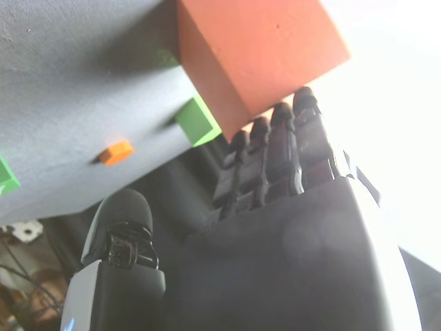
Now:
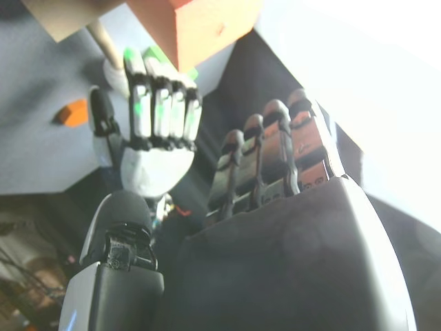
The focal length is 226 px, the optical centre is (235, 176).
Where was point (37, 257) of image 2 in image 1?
[43, 269]
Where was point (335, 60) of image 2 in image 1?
[362, 112]
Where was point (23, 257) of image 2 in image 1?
[29, 268]
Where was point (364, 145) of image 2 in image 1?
[384, 193]
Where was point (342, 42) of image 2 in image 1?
[370, 97]
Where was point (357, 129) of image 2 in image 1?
[378, 178]
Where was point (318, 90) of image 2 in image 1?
[341, 136]
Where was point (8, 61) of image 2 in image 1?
[71, 122]
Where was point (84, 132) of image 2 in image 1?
[116, 166]
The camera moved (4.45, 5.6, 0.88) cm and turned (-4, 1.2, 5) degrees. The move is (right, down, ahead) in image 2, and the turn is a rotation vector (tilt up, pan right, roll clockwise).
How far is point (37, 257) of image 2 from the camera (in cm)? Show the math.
Same point in image 1: (43, 269)
Lens distortion: small
Without the rotation = (43, 269) rotated by (4, -1.2, -5) degrees = (48, 269)
Shift in y = 269 - 257 = 12 px
Pixels from centre = 269 - 176 = 93 px
Depth = (focal length × move down - pixels from centre × move ahead) / shift = (226 × 5.6 - 93 × 0.88) / 12 = (1265.6 - 81.84) / 12 = 1183.76 / 12 = 98.6 cm
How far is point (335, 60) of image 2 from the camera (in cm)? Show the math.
Same point in image 1: (362, 112)
Lens distortion: small
Without the rotation = (362, 112) rotated by (4, -1.2, -5) degrees = (352, 85)
Shift in y = 85 - 60 = 25 px
Pixels from centre = 85 - 176 = -91 px
Depth = (focal length × move down - pixels from centre × move ahead) / shift = (226 × 5.6 - (-91) × 0.88) / 25 = (1265.6 - (-80.08)) / 25 = 1345.68 / 25 = 53.8 cm
